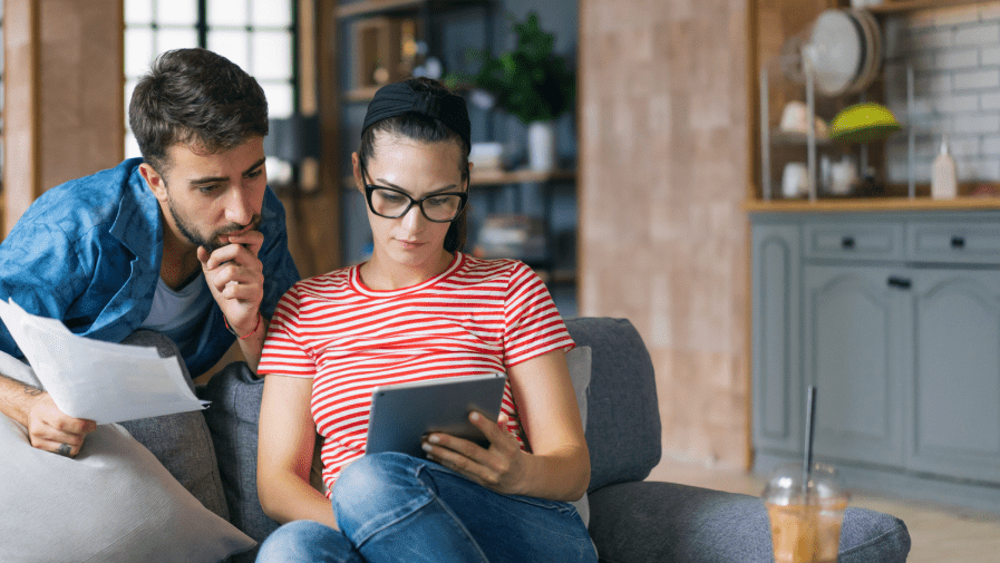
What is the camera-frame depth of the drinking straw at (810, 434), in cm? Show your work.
Opposite edges: (811, 385), (808, 481)
Real size parallel to the image plane ≈ 10.6 cm
Size in the image = √((811 − 808)² + (481 − 385)²) = 96 px
Focal length ≈ 1150 px
Distance = focal length × real size ÷ size in the image = 1150 × 10.6 ÷ 96 = 127.0 cm
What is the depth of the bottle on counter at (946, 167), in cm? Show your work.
Opposite edges: (944, 136), (944, 199)
Real size parallel to the image plane ≈ 21.4 cm
Size in the image = 199 − 136 = 63 px
Distance = focal length × real size ÷ size in the image = 1150 × 21.4 ÷ 63 = 390.6 cm
